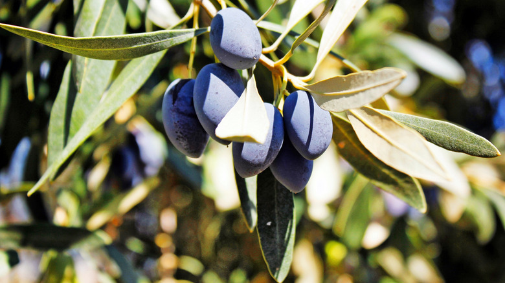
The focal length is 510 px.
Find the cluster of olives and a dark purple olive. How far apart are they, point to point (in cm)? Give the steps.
Cluster of olives: pixel (225, 92), depth ~ 14.1 cm
Dark purple olive: pixel (215, 95), depth ~ 13.9 cm
Gap in the image plane ~ 0.3 cm
Depth gap = 14.1 - 13.9 = 0.2 cm
Total distance = sqrt(gap in the image plane**2 + depth gap**2) = sqrt(0.3**2 + 0.2**2) = 0.4 cm
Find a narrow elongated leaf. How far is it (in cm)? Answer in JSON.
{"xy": [105, 108], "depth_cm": 15.6}
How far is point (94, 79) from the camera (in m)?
0.170
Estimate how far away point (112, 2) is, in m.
0.184
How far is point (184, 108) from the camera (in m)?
0.151
